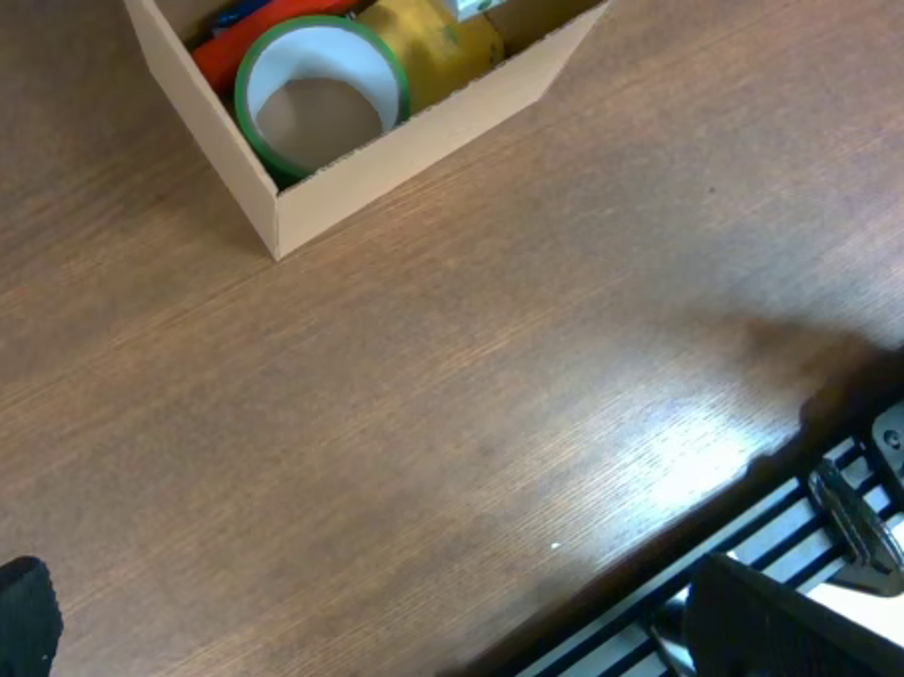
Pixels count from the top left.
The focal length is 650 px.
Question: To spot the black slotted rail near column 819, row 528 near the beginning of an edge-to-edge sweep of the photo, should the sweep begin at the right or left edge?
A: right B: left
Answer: A

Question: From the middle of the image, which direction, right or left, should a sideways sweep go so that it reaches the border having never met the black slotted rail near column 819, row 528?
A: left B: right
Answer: A

